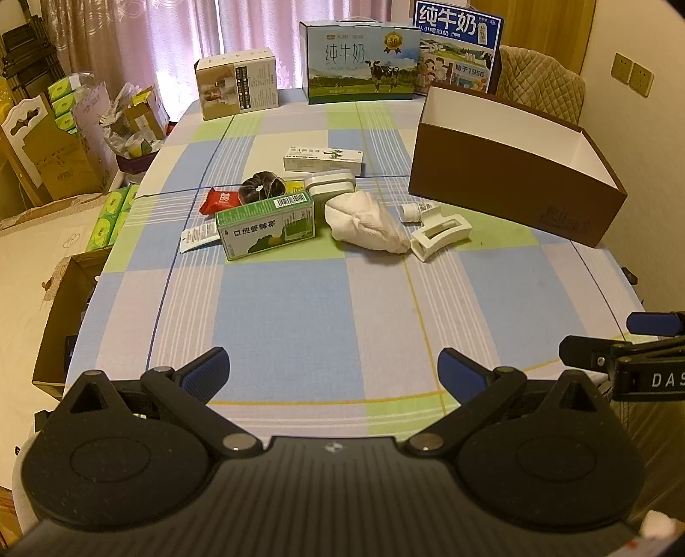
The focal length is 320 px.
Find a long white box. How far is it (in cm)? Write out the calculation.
Position in the image: (323, 160)
Opposite edges: (283, 158), (363, 163)
Span in pixels = √((363 − 283)² + (163 − 158)²) = 80 px
Real span ≈ 12.8 cm
Depth = focal length × real span ÷ span in pixels = 320 × 12.8 ÷ 80 = 51.2 cm
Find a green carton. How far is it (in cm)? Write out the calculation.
Position in the image: (268, 227)
Opposite edges: (219, 238), (314, 211)
Span in pixels = √((314 − 219)² + (238 − 211)²) = 99 px
Real span ≈ 11.5 cm
Depth = focal length × real span ÷ span in pixels = 320 × 11.5 ÷ 99 = 37.2 cm
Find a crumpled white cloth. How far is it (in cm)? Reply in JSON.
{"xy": [364, 221], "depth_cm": 33.7}
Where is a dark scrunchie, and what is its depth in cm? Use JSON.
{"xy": [261, 189], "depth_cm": 42.0}
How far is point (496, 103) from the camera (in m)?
0.507
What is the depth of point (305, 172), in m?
0.504
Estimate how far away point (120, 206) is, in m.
0.742
